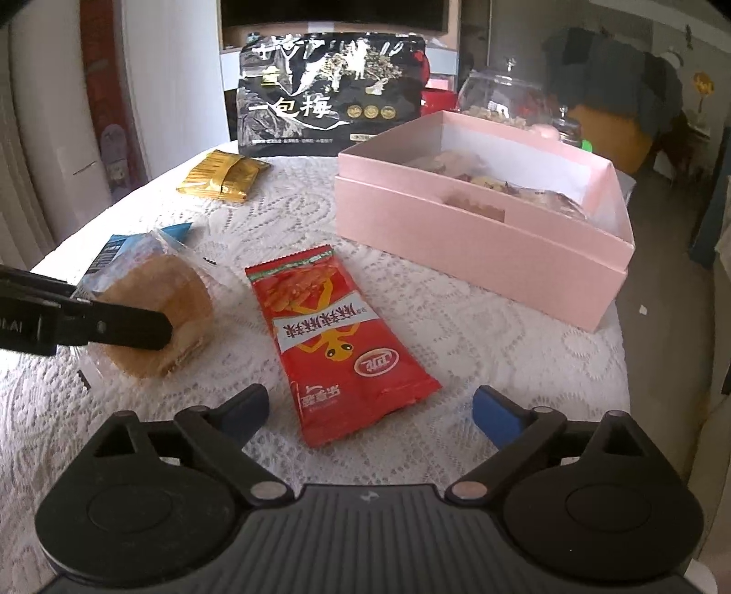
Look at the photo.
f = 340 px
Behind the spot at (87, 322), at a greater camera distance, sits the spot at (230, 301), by 3.8 inches.
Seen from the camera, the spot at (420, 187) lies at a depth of 7.7 inches.
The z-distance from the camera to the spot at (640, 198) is 71.3 inches.
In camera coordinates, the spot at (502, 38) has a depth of 81.2 inches.
